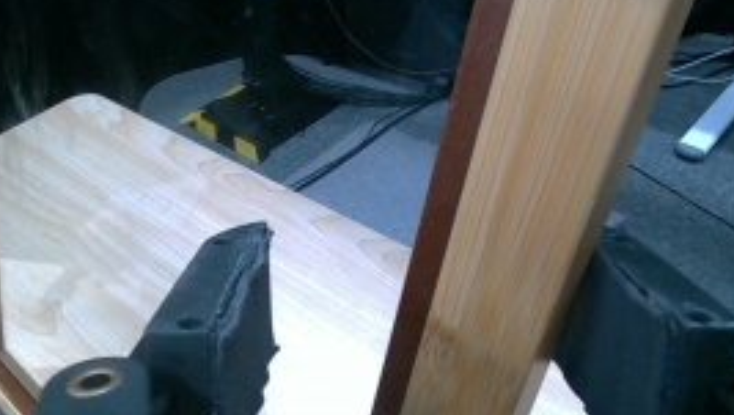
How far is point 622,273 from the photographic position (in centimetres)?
7.7

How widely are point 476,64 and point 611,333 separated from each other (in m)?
0.039

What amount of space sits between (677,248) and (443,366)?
1312 mm

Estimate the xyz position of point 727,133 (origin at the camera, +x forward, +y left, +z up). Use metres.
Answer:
(1.492, -0.896, 0.185)

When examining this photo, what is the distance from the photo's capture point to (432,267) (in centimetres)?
8.5

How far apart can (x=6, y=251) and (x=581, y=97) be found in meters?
0.221

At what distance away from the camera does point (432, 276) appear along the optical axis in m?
0.085

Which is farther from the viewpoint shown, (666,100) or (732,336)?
(666,100)

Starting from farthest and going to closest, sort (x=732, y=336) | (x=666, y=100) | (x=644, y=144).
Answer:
(x=666, y=100)
(x=644, y=144)
(x=732, y=336)

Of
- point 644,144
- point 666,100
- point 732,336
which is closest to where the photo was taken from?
point 732,336

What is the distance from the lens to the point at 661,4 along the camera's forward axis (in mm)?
65

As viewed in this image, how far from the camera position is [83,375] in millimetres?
66

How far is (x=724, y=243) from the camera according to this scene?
4.050ft

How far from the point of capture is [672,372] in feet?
0.225

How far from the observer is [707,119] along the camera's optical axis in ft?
4.861

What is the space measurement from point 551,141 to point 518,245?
0.047 feet

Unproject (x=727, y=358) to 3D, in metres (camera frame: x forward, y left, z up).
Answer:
(0.068, -0.041, -0.017)

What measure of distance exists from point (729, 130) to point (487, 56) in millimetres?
1695

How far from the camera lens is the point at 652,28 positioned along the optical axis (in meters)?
0.066

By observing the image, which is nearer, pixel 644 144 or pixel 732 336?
pixel 732 336

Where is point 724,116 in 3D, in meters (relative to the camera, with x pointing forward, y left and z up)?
(1.483, -0.883, 0.224)

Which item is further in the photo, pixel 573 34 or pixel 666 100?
pixel 666 100
